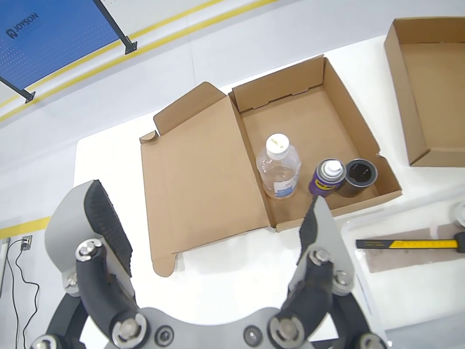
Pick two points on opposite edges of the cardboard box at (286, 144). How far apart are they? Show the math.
Physical size ≈ 49.1 cm
Edges: (145, 193), (363, 119)
Size in pixels = √((363 - 145)² + (193 - 119)²) = 230 px
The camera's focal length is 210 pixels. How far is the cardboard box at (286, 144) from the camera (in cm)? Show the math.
Depth = focal length × physical size / size in pixels = 210 × 49.1 / 230 = 44.8 cm
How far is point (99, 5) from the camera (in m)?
1.702
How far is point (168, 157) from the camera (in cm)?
51.5
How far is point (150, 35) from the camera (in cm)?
206.5
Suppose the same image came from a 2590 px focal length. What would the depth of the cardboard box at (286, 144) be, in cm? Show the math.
Depth = focal length × physical size / size in pixels = 2590 × 49.1 / 230 = 552.9 cm
